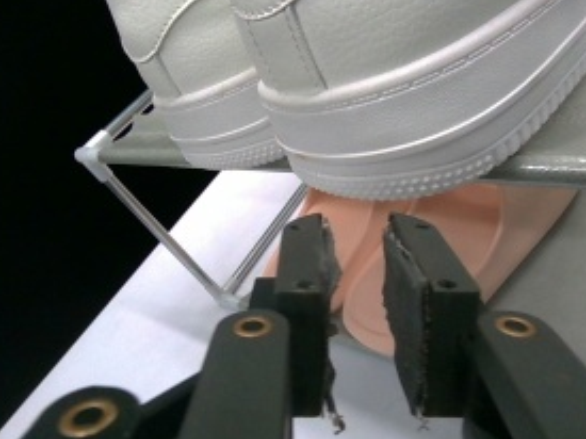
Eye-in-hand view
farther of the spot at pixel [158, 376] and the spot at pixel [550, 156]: The spot at pixel [158, 376].
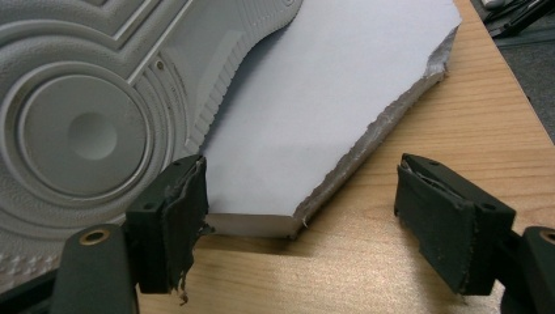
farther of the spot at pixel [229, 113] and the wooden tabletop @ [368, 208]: The spot at pixel [229, 113].
